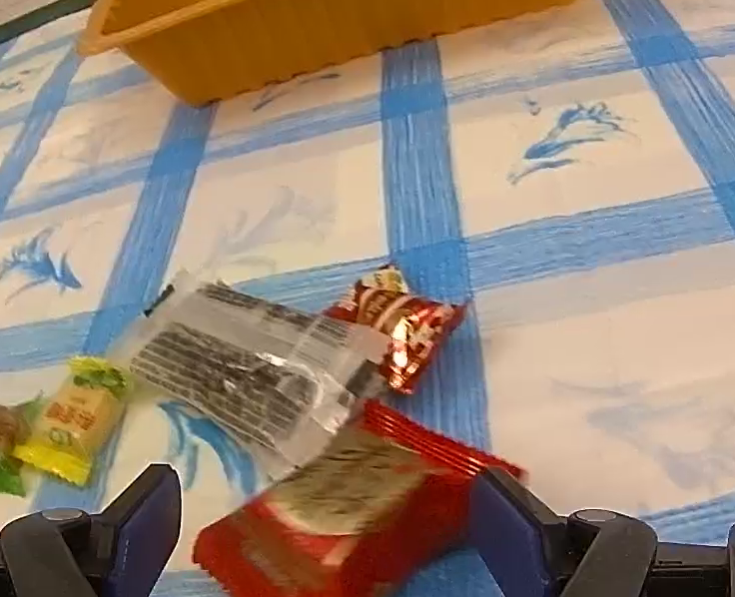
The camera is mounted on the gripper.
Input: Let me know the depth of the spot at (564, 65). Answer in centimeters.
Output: 31.4 centimeters
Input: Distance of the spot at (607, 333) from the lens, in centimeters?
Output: 20.9 centimeters
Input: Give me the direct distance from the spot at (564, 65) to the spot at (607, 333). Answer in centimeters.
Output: 15.6 centimeters
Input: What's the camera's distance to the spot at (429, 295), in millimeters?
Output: 240 millimeters
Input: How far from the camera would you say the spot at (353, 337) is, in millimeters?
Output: 208 millimeters
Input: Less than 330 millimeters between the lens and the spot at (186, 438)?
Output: yes
